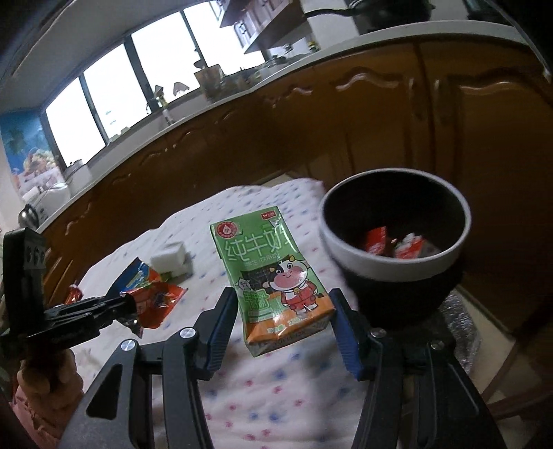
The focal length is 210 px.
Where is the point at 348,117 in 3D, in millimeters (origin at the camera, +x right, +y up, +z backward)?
(242, 426, -646)

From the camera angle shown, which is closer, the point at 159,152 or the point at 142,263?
the point at 142,263

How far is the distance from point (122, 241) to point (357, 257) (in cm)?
183.6

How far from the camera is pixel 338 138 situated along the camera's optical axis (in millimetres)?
782

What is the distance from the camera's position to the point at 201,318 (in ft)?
0.289

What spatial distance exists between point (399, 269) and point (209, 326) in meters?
0.165

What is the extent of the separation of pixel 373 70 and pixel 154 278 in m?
0.664

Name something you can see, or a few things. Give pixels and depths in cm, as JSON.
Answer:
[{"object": "bin", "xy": [394, 241], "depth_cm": 34.0}, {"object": "milk carton", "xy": [277, 276], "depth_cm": 11.5}]

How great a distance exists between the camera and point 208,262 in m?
0.324

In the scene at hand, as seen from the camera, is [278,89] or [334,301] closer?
[334,301]

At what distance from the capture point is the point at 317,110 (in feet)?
2.579

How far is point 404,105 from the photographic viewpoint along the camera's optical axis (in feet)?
1.321

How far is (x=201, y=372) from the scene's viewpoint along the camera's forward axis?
0.207ft

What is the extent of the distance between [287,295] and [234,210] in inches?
13.53

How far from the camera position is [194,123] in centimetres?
130.8

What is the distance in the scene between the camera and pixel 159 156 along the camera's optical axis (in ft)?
4.323

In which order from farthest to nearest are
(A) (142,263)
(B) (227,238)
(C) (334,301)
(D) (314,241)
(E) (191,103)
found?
(E) (191,103) → (D) (314,241) → (A) (142,263) → (B) (227,238) → (C) (334,301)

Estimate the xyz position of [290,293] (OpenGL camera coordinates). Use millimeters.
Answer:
(5, -29, -107)
